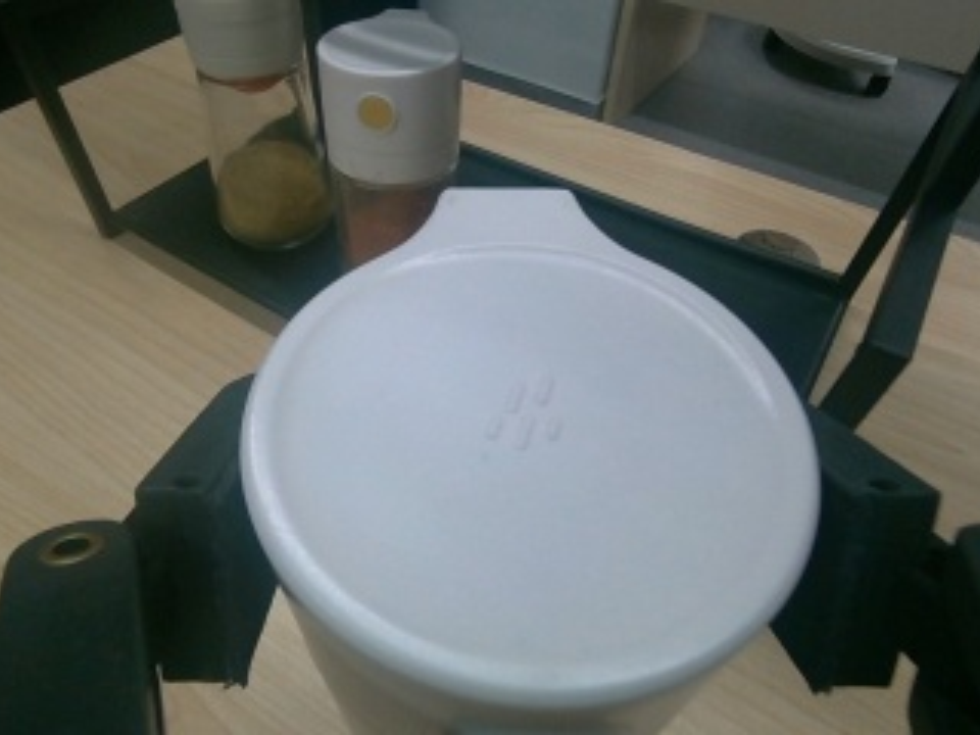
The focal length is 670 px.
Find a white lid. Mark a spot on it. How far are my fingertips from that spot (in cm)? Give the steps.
Where the fingertips would meet: pixel (493, 407), depth ≈ 11.2 cm
White lid: pixel (534, 476), depth ≈ 6.7 cm
Forward = object depth - fingertip depth = 6.7 - 11.2 = -4.5 cm
Right of the fingertips ≈ 0.1 cm
Down from the fingertips ≈ 0.4 cm
Distance = √(forward² + right² + down²) = √((-4.5)² + 0.1² + 0.4²) = 4.5 cm
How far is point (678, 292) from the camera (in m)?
0.084
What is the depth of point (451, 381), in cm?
7.5
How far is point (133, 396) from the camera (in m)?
0.341
